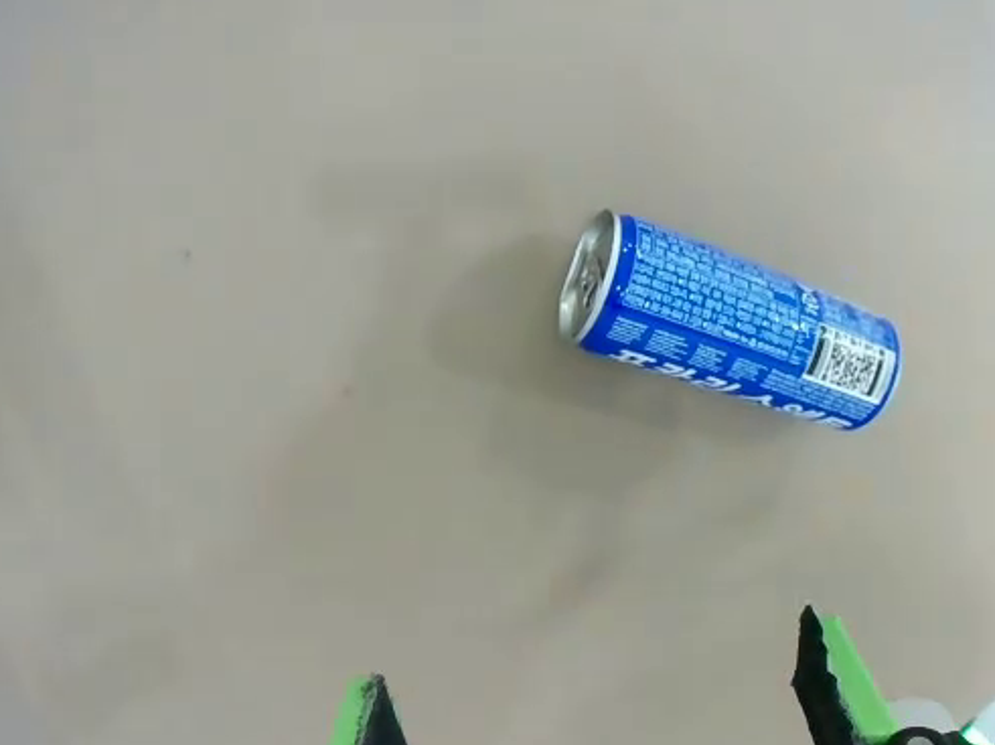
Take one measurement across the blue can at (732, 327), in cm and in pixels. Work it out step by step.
Real span ≈ 5.0 cm
Edges: (711, 389), (754, 264)
Span in pixels = √((754 − 711)² + (389 − 264)²) = 132 px
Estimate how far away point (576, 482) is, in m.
0.306
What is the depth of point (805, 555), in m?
0.342
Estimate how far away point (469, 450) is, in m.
0.292
